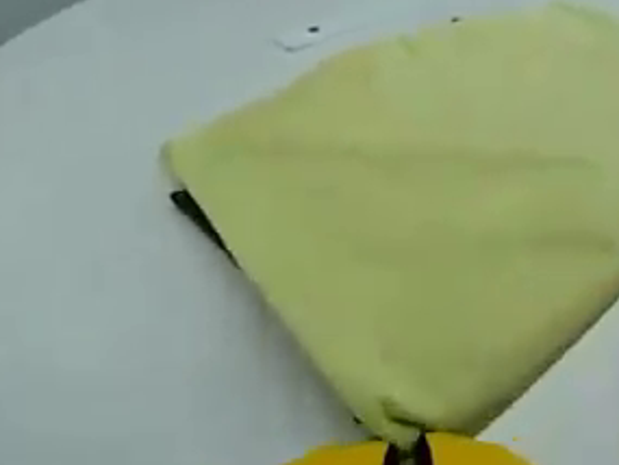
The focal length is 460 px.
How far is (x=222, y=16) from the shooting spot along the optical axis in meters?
0.433

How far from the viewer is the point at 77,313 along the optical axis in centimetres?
19.1

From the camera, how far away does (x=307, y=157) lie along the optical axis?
219 millimetres

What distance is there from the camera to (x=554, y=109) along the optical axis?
22.2 cm

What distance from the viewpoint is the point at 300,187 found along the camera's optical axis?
0.202 m

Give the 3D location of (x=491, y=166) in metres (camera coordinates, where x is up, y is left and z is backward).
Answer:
(0.030, -0.081, -0.194)

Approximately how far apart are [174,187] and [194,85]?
119 millimetres

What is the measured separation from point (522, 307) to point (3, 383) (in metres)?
0.222

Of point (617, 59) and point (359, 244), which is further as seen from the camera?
point (617, 59)

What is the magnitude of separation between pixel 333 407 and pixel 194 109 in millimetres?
224

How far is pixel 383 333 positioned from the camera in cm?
14.3

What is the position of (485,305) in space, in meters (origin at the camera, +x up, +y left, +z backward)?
(-0.024, -0.057, -0.143)

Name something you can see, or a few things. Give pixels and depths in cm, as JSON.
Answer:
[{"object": "dark strip", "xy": [207, 229], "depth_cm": 21.1}, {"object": "yellow garment", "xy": [472, 200], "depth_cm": 17.7}, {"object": "worktop", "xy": [5, 363], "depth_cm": 17.8}]

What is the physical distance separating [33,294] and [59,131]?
171mm

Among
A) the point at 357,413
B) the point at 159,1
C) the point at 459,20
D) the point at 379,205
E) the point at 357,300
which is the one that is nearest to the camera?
the point at 357,413

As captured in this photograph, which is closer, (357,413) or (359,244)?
(357,413)

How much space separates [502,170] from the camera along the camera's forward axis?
0.628 ft

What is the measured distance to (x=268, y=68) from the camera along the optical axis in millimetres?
320
